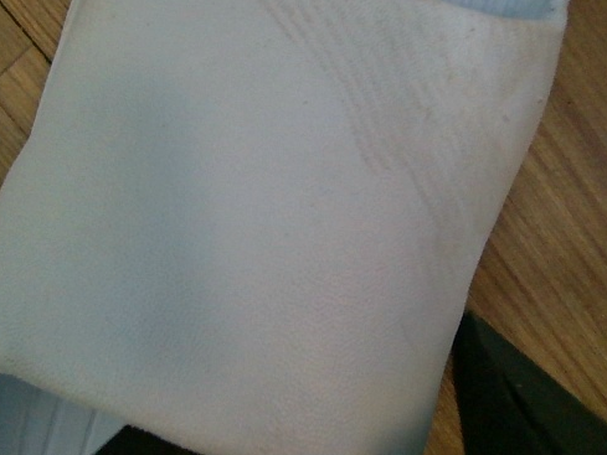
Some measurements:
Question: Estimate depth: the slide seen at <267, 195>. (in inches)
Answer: Along the camera's viewing axis, the slide seen at <267, 195> is 2.8 inches out.

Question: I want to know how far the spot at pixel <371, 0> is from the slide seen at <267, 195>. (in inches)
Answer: The 3D distance between the spot at pixel <371, 0> and the slide seen at <267, 195> comes to 1.4 inches.

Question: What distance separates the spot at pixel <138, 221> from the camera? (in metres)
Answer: The spot at pixel <138, 221> sits 0.070 metres from the camera.

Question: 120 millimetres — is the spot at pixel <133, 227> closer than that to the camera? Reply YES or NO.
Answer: YES

